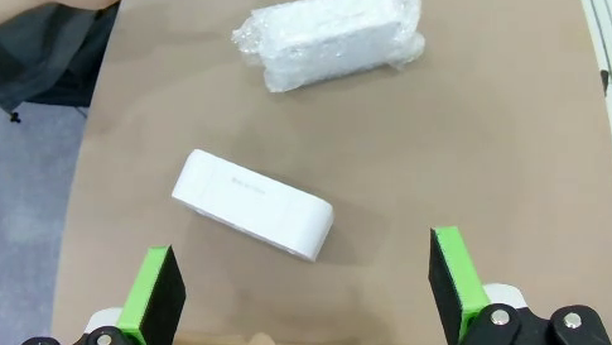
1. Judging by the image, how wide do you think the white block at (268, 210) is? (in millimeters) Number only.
49
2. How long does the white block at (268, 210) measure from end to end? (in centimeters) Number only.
13.4
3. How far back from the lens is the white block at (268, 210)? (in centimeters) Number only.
36.6
